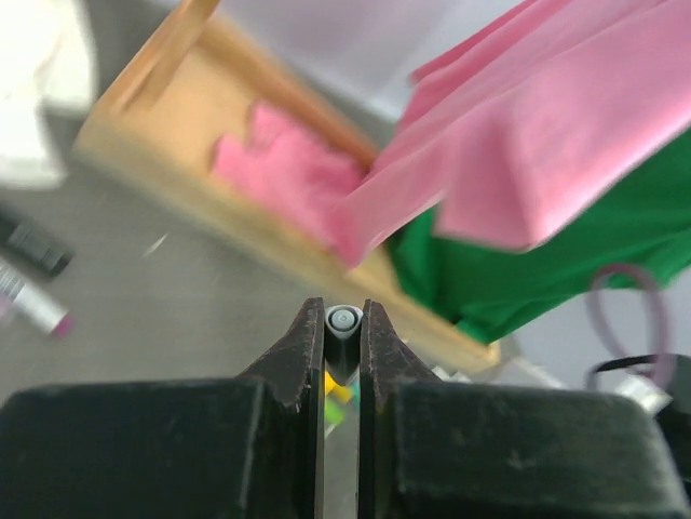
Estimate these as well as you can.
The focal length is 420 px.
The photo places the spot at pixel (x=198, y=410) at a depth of 3.3 cm.
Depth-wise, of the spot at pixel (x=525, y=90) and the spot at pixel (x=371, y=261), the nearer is the spot at pixel (x=525, y=90).
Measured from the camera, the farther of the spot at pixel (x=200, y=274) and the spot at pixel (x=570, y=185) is the spot at pixel (x=200, y=274).
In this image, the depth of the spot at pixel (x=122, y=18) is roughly 44.8 cm.
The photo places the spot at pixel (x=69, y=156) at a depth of 34.9 cm.
